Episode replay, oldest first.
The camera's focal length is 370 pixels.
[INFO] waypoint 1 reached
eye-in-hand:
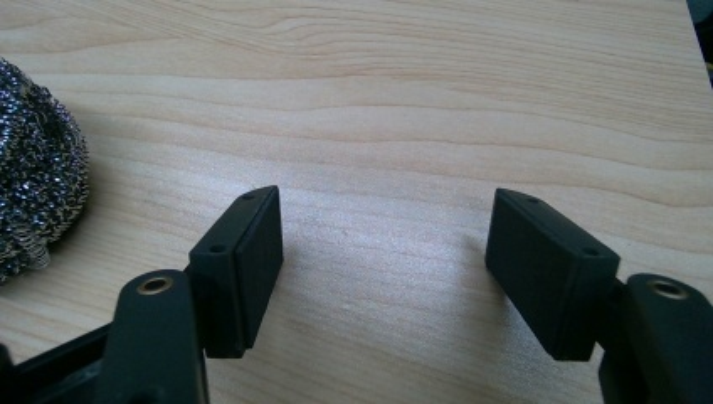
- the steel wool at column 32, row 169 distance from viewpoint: 9.2 centimeters
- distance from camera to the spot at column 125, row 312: 5.6 centimeters
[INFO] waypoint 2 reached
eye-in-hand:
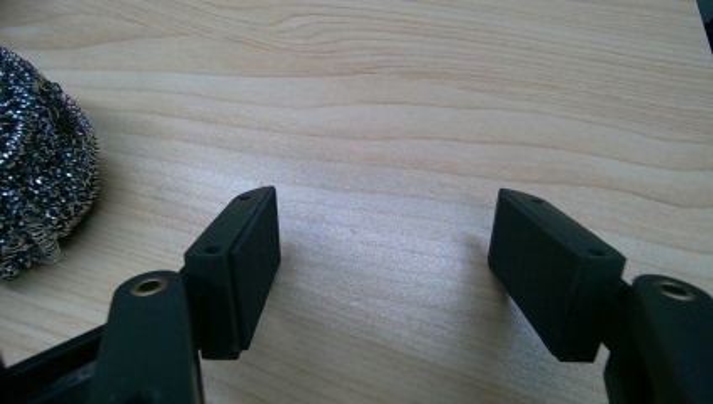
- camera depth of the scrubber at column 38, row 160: 9.1 centimeters
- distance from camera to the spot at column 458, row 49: 15.4 centimeters
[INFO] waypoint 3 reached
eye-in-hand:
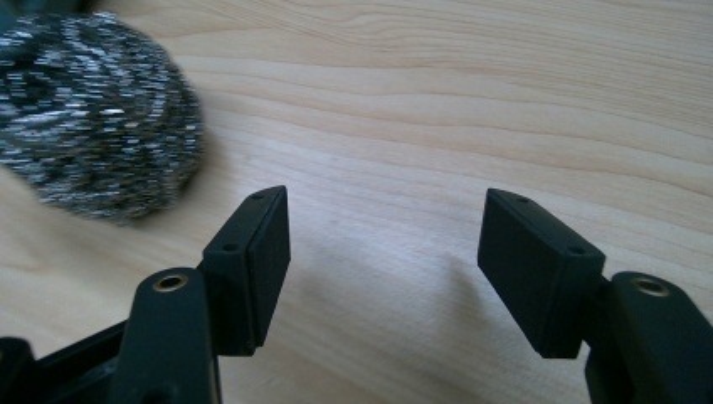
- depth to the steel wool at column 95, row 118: 9.6 centimeters
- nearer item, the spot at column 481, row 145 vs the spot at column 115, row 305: The spot at column 115, row 305
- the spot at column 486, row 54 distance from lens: 16.7 centimeters
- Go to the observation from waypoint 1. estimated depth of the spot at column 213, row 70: 14.6 centimeters
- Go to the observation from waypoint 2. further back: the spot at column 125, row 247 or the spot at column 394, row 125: The spot at column 394, row 125
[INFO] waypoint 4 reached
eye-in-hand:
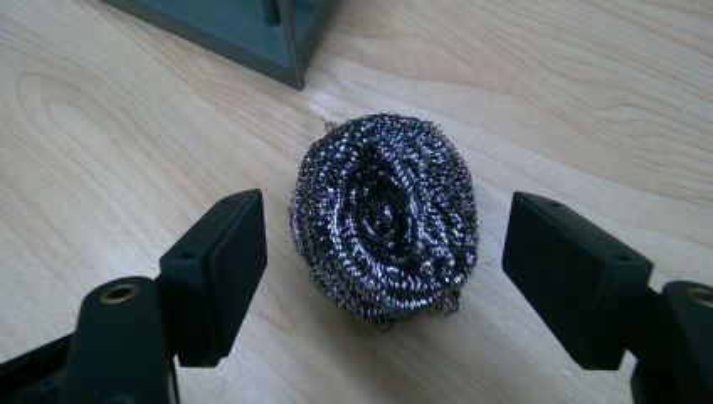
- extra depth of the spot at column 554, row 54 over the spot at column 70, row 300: 3.3 centimeters
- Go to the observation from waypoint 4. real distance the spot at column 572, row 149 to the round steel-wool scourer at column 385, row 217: 10.1 centimeters
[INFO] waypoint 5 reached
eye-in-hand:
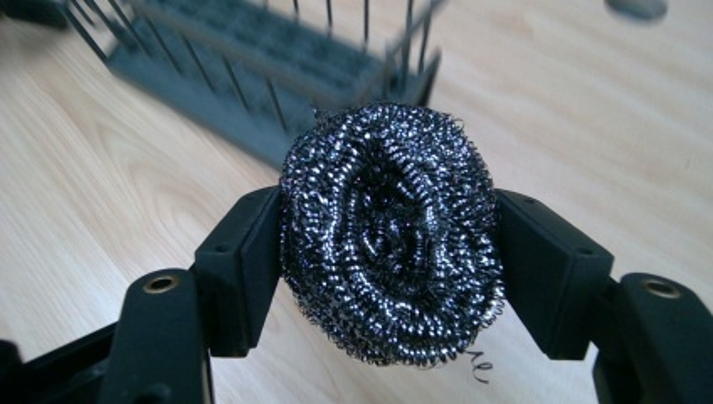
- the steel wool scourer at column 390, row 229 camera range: 8.7 centimeters
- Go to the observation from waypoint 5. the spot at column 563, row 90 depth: 26.7 centimeters
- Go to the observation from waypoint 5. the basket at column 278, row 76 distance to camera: 15.0 centimeters
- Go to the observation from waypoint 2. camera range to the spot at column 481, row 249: 11.2 centimeters
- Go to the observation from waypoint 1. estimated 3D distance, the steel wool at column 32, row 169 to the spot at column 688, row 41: 24.7 centimeters
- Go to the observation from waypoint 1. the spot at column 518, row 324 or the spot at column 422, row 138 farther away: The spot at column 422, row 138
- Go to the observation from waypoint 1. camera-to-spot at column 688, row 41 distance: 16.0 centimeters
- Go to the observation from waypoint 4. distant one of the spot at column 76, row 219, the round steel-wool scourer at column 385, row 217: The spot at column 76, row 219
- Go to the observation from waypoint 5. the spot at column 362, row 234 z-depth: 8.7 centimeters
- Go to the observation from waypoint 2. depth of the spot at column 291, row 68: 14.7 centimeters
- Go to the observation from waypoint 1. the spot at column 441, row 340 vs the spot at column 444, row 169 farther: The spot at column 444, row 169
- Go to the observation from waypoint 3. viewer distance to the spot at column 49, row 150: 9.4 centimeters
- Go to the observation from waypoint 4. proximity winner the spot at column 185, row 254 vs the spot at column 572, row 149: The spot at column 185, row 254
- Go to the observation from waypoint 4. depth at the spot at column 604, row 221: 14.4 centimeters
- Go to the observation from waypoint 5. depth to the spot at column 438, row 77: 27.5 centimeters
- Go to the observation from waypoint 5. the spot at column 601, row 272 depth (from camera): 6.9 centimeters
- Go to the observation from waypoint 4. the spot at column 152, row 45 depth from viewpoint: 17.3 centimeters
